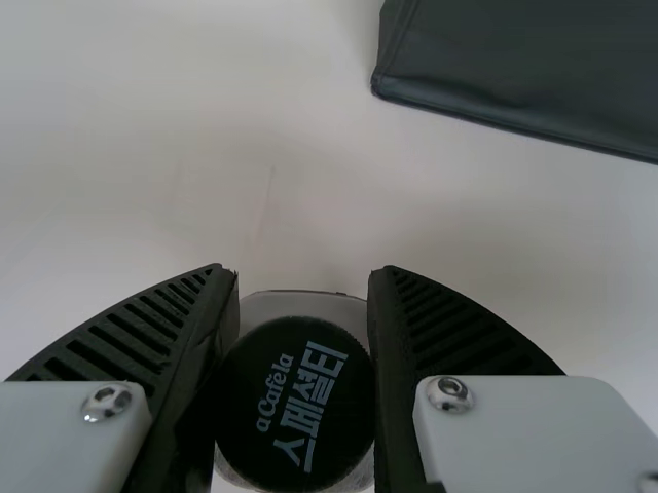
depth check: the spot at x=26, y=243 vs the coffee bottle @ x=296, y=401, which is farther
The spot at x=26, y=243.
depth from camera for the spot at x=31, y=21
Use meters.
0.281 m.
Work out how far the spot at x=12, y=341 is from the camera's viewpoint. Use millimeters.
235 mm.
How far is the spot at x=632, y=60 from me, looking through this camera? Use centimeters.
24.4 cm.
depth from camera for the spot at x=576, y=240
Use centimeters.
30.8 cm.
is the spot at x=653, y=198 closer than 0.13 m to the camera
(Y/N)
N.
